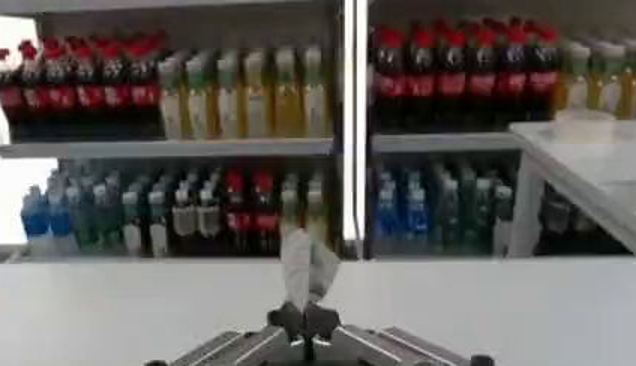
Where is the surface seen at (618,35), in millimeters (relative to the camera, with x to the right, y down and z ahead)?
(780, -382, 1352)

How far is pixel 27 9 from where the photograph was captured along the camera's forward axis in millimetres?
1171

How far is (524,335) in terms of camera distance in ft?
1.346

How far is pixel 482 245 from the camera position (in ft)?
4.382

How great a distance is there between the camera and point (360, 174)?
1162 millimetres

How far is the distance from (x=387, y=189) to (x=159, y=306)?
3.097 feet

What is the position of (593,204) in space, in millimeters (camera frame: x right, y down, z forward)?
(429, 35, 795)

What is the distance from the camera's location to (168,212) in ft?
4.394

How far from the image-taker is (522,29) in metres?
1.271

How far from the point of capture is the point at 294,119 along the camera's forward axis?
1.255 metres

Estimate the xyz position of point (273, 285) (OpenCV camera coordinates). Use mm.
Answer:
(-44, 101, 483)

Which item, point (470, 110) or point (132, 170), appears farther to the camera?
point (132, 170)

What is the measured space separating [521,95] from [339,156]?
46.4cm

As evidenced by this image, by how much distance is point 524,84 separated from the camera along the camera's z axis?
1.221 metres

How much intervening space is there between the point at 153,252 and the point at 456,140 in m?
0.859

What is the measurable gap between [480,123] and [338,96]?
37.3 cm

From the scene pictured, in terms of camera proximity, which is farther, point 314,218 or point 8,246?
point 8,246

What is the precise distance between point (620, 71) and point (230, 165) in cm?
102.8

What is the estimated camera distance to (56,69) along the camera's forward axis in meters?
1.228

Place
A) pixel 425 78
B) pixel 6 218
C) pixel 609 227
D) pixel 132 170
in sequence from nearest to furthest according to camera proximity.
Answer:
pixel 609 227, pixel 425 78, pixel 132 170, pixel 6 218

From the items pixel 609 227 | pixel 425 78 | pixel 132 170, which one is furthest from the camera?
pixel 132 170

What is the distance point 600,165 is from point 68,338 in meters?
0.802

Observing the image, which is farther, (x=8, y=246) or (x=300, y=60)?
(x=8, y=246)
